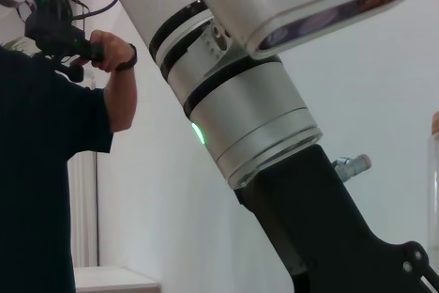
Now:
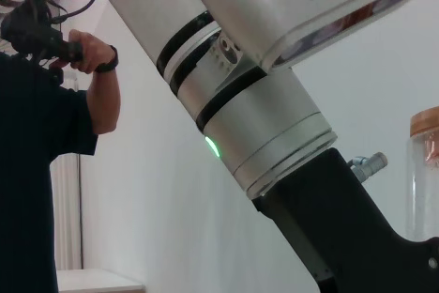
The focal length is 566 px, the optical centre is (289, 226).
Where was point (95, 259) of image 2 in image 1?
[111, 256]
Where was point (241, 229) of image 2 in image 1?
[256, 228]
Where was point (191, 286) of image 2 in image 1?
[206, 285]
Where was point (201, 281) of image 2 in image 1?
[215, 279]
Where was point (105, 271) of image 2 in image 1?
[121, 269]
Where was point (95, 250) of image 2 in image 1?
[111, 247]
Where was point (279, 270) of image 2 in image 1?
hidden
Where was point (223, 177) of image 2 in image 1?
hidden
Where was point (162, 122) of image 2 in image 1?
[178, 120]
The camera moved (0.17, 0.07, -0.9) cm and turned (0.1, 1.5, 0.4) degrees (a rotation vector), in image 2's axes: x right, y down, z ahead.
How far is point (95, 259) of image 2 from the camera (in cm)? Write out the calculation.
Same point in image 1: (111, 256)
Lens distortion: small
Corrected for the turn = (111, 256) rotated by (-0.1, -1.5, -0.4) degrees = (95, 259)
Disparity in x = 95 − 95 = 0 px, too small to triangulate
Depth by eye ≈ 286.2 cm
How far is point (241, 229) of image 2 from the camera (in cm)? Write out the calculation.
Same point in image 1: (256, 228)
Lens distortion: small
Corrected for the turn = (256, 228) rotated by (-0.1, -1.5, -0.4) degrees = (241, 229)
Disparity in x = 241 − 241 = 0 px, too small to triangulate
Depth by eye ≈ 129.4 cm
